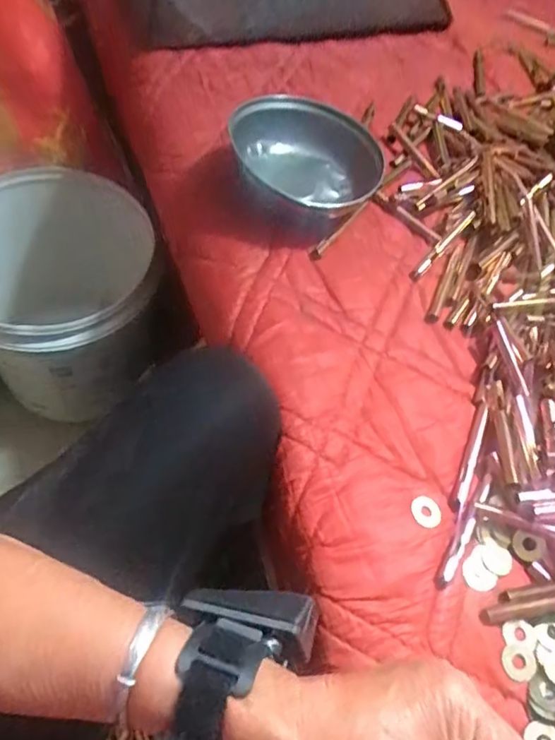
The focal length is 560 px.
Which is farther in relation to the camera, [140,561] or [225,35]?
[225,35]

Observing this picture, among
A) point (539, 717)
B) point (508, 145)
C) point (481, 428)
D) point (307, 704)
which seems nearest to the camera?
point (307, 704)

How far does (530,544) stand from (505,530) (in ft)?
0.058

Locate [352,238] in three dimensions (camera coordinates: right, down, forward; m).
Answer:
(0.068, -0.119, 0.504)

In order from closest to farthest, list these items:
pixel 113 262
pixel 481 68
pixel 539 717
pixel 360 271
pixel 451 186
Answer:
1. pixel 539 717
2. pixel 360 271
3. pixel 451 186
4. pixel 481 68
5. pixel 113 262

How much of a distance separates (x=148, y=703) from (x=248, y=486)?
0.148 metres

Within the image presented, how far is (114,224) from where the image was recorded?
853mm

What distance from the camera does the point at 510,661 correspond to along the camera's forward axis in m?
0.346

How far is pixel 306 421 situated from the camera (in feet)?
1.325

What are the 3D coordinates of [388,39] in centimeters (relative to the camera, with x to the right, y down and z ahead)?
(13.1, -39.0, 66.0)

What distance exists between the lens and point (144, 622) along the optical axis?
0.884ft

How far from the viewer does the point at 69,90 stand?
68.0 cm

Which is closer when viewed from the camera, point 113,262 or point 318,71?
point 318,71

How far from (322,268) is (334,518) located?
0.700 ft

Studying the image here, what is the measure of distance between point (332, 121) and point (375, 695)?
472mm

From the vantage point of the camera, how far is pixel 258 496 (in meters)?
0.380

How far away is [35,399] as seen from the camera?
81.6 centimetres

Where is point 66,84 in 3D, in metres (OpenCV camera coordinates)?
(-0.247, -0.335, 0.655)

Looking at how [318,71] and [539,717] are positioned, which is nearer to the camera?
[539,717]

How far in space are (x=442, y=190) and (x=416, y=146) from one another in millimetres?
88

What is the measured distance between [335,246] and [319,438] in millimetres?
186

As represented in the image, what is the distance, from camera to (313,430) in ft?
1.320

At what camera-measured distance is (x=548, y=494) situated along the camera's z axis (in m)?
0.367
